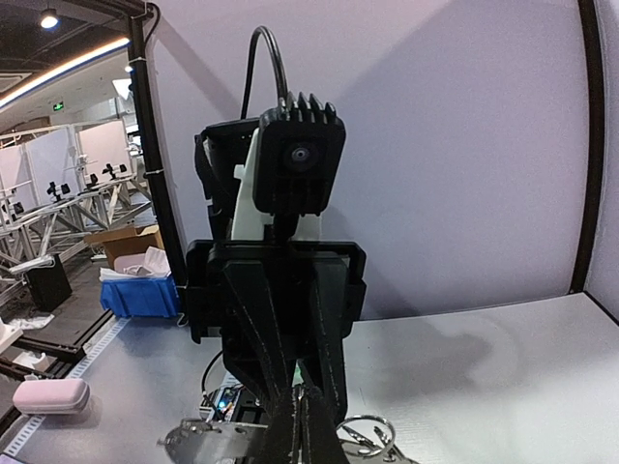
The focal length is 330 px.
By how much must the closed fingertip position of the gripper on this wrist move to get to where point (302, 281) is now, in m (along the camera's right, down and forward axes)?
(0.000, -0.027, 0.073)

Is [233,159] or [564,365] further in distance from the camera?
[564,365]

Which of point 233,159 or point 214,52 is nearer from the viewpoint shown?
point 233,159

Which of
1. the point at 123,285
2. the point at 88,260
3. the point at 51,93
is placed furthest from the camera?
the point at 51,93

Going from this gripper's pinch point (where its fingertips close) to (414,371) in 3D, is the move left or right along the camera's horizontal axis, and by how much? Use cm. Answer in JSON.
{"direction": "right", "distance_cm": 19.7}

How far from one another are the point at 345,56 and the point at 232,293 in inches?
22.24

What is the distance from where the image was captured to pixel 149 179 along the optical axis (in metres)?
0.679

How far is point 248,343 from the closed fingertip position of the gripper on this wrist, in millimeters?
78

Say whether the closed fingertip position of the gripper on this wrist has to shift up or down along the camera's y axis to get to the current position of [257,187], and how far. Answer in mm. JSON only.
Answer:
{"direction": "up", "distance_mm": 72}

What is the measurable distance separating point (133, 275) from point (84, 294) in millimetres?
2479

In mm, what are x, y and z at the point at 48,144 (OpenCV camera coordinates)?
(-3168, -1117, 3236)

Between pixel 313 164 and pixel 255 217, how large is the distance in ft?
0.179

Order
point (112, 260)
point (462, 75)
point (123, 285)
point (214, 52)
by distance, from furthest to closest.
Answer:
point (112, 260)
point (123, 285)
point (214, 52)
point (462, 75)

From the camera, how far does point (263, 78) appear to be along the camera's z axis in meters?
0.597

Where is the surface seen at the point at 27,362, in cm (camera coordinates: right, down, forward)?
(-66.4, 31.3, 57.3)

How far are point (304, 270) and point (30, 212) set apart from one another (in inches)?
162.46

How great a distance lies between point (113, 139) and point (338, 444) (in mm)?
4734

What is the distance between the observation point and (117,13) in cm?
49.9

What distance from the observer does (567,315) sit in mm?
543

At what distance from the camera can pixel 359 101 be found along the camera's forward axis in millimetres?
591

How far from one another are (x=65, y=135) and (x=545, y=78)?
4.573m

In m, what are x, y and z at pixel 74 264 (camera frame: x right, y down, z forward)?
(-2.720, 0.375, 3.351)

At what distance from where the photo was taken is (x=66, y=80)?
3640mm

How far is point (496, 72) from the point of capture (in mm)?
534

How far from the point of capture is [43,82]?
361.2cm

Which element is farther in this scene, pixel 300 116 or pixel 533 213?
pixel 533 213

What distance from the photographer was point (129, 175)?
4051 millimetres
